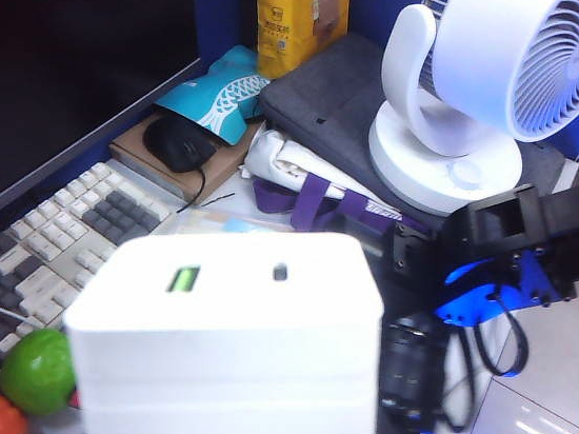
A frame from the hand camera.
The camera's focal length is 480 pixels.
<question>From the camera's viewpoint, is pixel [54, 401] closer in than pixel [554, 300]?
(A) Yes
(B) No</question>
<answer>(B)</answer>
<question>Between pixel [94, 178] and pixel [406, 275], what's closest to the camera?
(A) pixel [94, 178]
(B) pixel [406, 275]</question>
<answer>(B)</answer>
<question>camera to pixel [251, 107] distance pls
(A) 75cm
(B) 45cm</question>
<answer>(A)</answer>
<question>How far back from the lens is pixel [419, 271]?
(A) 124cm
(B) 62cm
(C) 32cm
(D) 244cm</question>
<answer>(C)</answer>
<question>From the camera, how far is pixel [39, 335]?
(A) 72cm
(B) 47cm</question>
<answer>(B)</answer>
